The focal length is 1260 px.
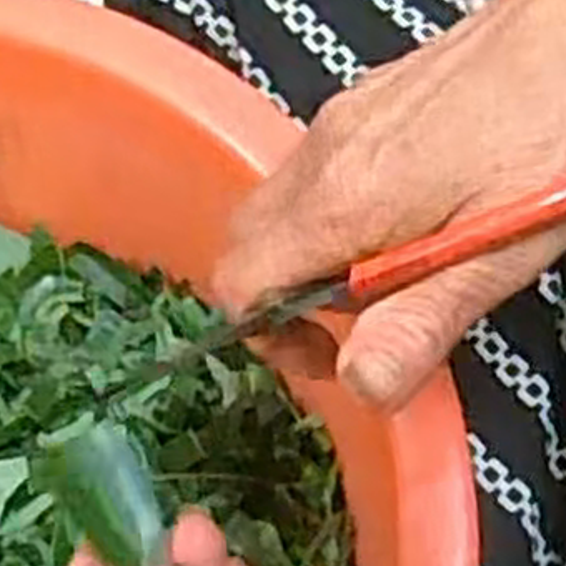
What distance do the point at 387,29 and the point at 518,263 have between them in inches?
9.69

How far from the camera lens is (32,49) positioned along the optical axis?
0.450 meters

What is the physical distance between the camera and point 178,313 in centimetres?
48.8

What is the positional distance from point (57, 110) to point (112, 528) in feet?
0.702

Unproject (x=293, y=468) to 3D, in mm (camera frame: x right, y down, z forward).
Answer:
(4, 64, 434)

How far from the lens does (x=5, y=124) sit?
0.477 m

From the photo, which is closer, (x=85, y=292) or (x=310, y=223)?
(x=310, y=223)

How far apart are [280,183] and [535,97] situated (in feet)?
0.247

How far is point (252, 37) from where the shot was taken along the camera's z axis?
50.3 cm

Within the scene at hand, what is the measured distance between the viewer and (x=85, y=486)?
0.964 ft

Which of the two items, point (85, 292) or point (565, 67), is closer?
point (565, 67)

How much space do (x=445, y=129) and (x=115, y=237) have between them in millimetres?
236

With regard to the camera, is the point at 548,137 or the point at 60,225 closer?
the point at 548,137

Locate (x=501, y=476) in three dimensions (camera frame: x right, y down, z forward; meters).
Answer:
(0.074, 0.066, 0.426)

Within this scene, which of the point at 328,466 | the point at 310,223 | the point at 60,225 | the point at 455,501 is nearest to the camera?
the point at 310,223

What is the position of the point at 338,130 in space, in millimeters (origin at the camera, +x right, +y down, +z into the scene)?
(13, -36, 301)

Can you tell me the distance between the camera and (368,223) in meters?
0.290

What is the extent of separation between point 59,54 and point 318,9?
0.369ft

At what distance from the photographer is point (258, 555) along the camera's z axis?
0.408 metres

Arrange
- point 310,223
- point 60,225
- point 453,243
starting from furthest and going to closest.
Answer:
point 60,225, point 310,223, point 453,243

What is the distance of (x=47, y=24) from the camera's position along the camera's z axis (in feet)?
1.474

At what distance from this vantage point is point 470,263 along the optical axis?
0.273 meters
